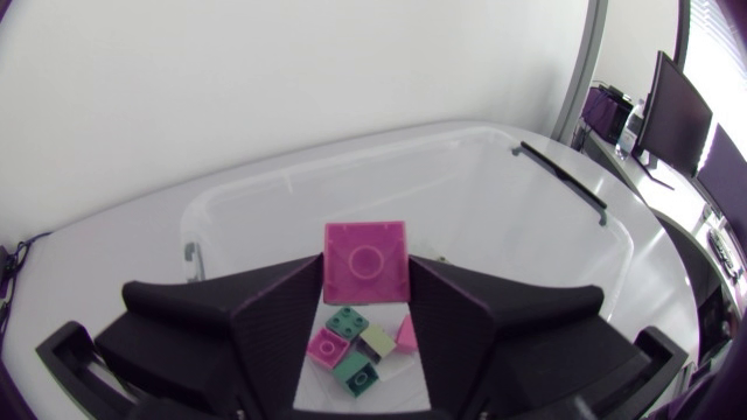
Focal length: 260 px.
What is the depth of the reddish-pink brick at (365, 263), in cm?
9.8
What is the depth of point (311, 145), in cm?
53.4
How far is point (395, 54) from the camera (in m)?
0.500
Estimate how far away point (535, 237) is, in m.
0.223
